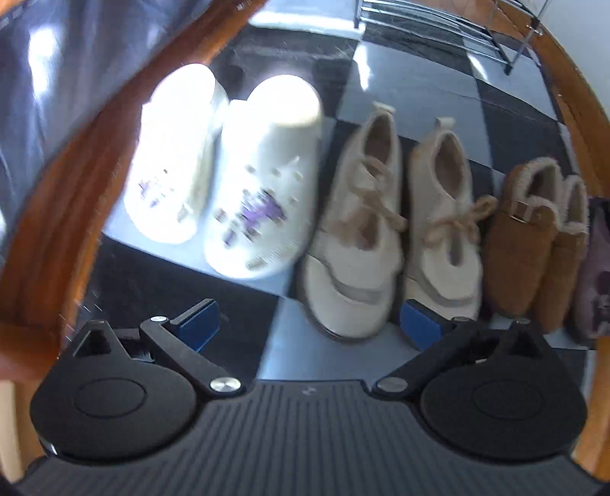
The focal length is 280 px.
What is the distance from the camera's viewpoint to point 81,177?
12.15 inches

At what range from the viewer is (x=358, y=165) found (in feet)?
0.92

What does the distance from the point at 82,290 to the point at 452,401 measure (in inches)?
15.53

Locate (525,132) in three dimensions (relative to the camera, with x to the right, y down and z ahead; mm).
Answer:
(466, -236, 447)

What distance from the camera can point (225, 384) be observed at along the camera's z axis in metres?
0.06

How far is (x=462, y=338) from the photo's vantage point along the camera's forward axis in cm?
8.3

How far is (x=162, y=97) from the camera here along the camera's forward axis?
0.900ft

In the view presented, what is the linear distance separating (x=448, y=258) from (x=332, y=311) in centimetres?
13.2

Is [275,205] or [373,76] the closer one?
[275,205]

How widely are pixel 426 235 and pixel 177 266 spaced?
27.4cm

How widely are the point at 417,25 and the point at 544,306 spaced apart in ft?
2.36

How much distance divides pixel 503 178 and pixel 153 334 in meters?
0.51

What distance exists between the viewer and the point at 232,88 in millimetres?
403

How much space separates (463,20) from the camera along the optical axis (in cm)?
61.7

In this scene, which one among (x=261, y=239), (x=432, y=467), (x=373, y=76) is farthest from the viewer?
(x=373, y=76)

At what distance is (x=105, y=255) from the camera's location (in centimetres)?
29.7

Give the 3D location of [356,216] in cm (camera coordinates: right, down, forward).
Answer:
(4.3, -2.3, 25.6)

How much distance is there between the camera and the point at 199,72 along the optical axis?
0.30m

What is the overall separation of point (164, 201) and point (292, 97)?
0.18 meters

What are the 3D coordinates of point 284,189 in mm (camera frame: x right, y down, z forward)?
(-23, -50, 268)

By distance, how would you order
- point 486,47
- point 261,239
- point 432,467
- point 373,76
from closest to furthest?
point 432,467, point 261,239, point 373,76, point 486,47

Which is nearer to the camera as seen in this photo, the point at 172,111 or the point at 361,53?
the point at 172,111

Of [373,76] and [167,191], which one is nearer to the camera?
[167,191]
